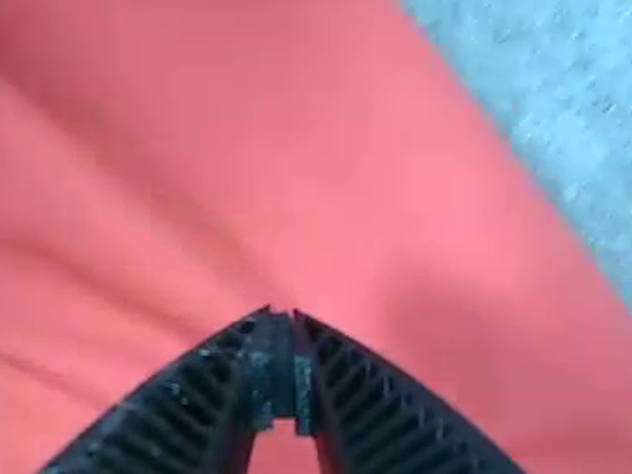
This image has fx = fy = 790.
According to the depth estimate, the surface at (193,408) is 4.4 inches from the camera.
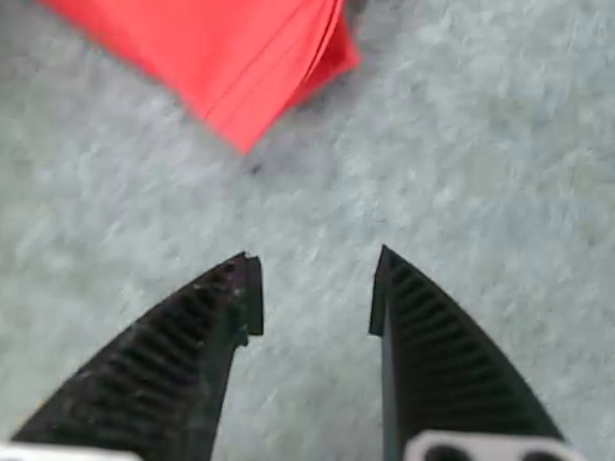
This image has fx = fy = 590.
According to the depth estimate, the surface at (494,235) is 9.7 inches from the camera.
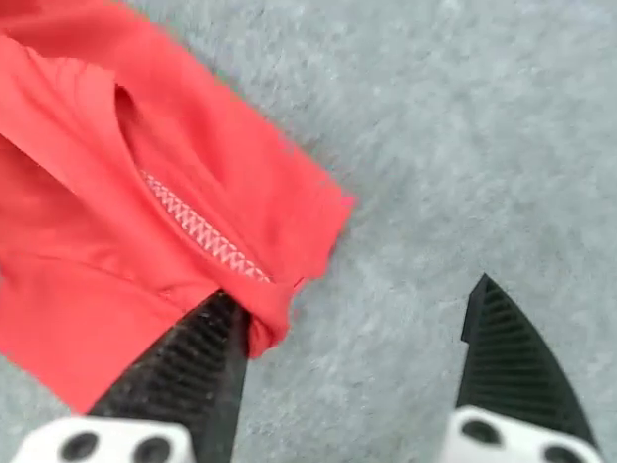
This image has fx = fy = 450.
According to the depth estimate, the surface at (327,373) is 11.9 inches from the camera.
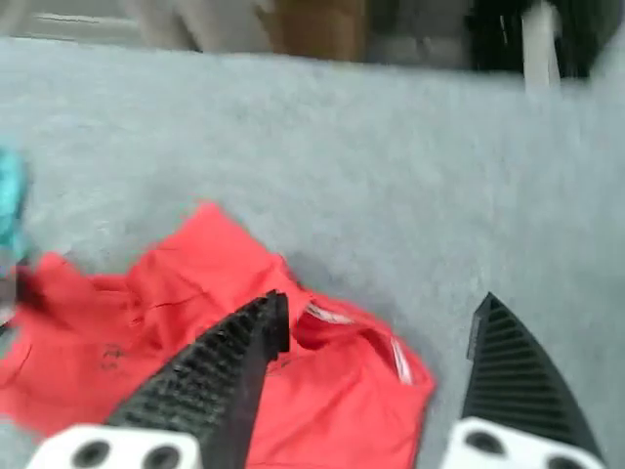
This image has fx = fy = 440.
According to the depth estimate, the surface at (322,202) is 15.1 inches from the camera.
